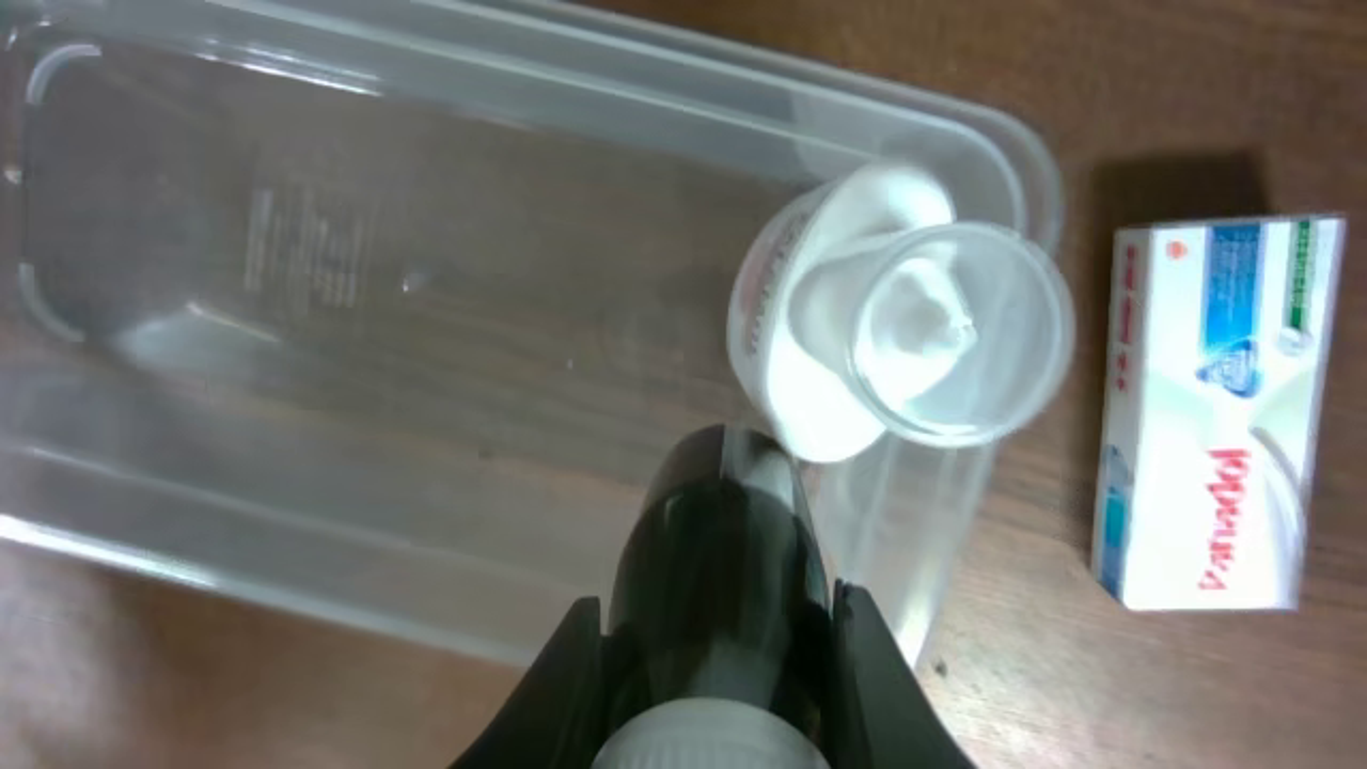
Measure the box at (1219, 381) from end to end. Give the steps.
Physical size: about 12.0 cm
Opposite edges: (1203, 607), (1231, 222)
Size in pixels = sqrt((1231 - 1203)^2 + (607 - 222)^2) = 386 px
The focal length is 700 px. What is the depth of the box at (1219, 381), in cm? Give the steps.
Depth = focal length * physical size / size in pixels = 700 * 12.0 / 386 = 21.8 cm
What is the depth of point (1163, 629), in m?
0.247
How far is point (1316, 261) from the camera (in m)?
0.197
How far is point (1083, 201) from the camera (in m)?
0.223
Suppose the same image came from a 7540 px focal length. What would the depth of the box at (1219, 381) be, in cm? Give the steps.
Depth = focal length * physical size / size in pixels = 7540 * 12.0 / 386 = 234.4 cm
